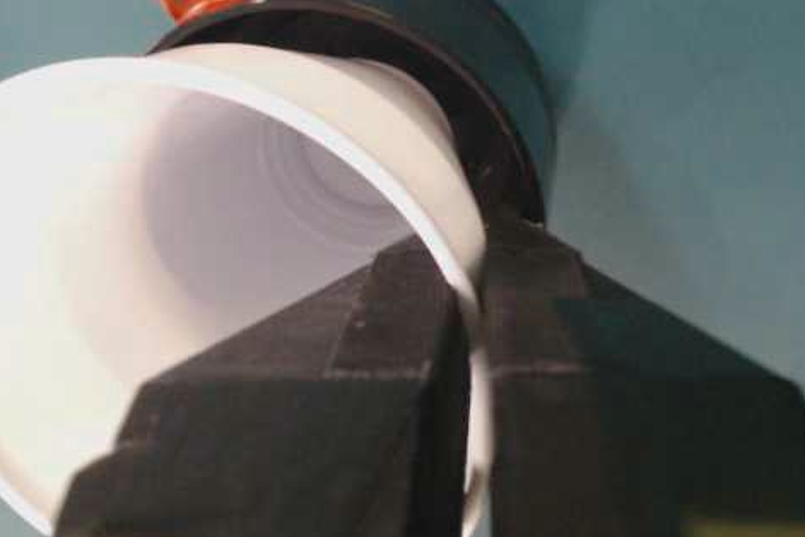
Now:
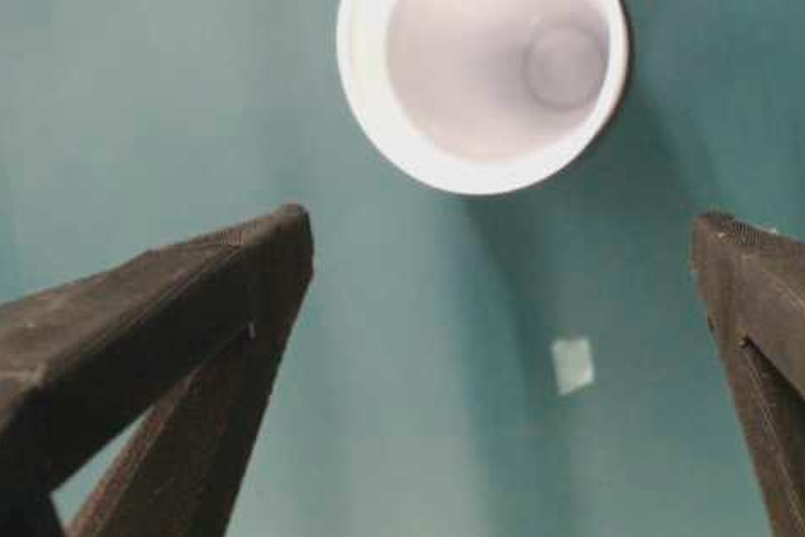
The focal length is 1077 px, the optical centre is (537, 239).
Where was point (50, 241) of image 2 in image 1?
out of view
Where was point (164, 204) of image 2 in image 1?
out of view
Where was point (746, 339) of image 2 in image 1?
on the gripper
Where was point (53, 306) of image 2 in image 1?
on the gripper
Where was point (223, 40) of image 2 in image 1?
out of view
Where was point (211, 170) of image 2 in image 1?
out of view
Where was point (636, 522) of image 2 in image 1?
out of view
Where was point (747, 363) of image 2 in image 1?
on the gripper
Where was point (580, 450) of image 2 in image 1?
out of view
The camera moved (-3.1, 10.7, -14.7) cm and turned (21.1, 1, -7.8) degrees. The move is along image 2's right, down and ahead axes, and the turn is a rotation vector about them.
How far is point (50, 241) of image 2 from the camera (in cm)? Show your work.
Same point in image 1: out of view, so can't triangulate
Depth ≈ 37.1 cm
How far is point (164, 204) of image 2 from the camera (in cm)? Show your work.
Same point in image 1: out of view, so can't triangulate
Depth ≈ 36.8 cm
